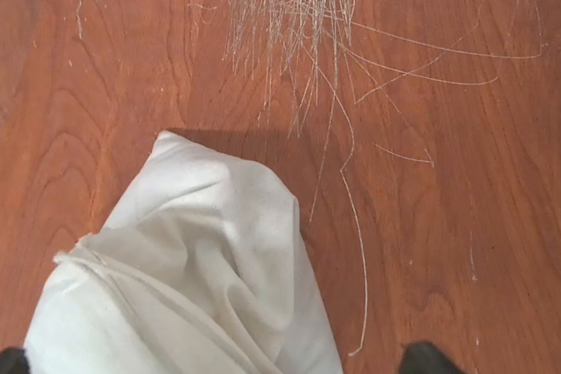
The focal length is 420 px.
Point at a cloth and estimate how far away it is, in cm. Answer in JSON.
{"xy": [179, 336], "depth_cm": 18.6}
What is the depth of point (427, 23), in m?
0.37
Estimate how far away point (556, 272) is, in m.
0.28
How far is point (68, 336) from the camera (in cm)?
18.3
